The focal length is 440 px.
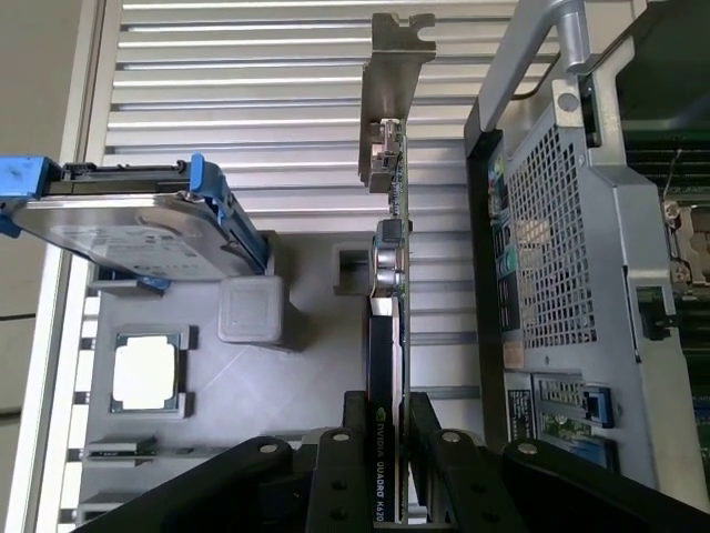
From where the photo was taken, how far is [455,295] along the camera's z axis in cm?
33.3

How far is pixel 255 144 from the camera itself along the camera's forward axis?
0.363 meters

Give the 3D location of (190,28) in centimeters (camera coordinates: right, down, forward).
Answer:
(-14.9, -21.7, 38.9)

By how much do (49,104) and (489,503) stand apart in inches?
63.60

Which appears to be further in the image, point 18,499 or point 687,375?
point 18,499

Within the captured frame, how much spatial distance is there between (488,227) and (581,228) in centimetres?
12.4

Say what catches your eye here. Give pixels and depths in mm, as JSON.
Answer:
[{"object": "silver end bracket", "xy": [388, 100], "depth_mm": 170}, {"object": "gpu", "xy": [388, 289], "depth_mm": 158}, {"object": "CPU", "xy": [145, 372], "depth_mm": 303}, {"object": "blue caddy", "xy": [123, 222], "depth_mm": 211}]

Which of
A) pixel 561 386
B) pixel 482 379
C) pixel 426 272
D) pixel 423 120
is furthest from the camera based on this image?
pixel 423 120

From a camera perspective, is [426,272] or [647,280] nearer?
[647,280]

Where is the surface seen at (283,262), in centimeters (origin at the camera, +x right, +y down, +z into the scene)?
(-5.3, -0.6, 32.3)

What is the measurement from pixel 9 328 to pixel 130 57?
112.0cm

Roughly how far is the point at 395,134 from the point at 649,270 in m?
0.111

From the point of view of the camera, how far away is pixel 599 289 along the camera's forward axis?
181 mm

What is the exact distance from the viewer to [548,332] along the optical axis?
0.230 meters

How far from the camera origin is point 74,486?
1.011 ft

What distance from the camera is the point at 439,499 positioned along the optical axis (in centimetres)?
9.8

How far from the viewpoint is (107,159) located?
362 mm

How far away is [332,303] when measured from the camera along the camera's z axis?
12.91 inches
